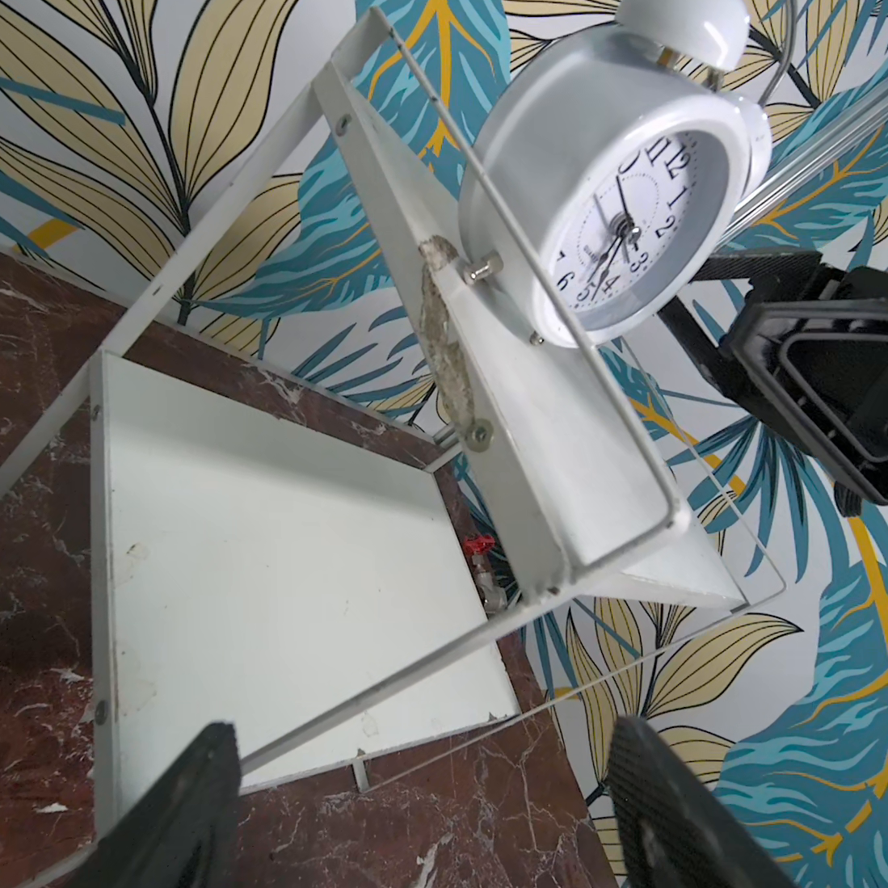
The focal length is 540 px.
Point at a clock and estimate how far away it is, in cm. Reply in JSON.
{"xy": [620, 154], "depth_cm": 15.3}
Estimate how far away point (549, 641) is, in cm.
84.8
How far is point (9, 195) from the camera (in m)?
0.47
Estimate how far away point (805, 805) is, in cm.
62.7
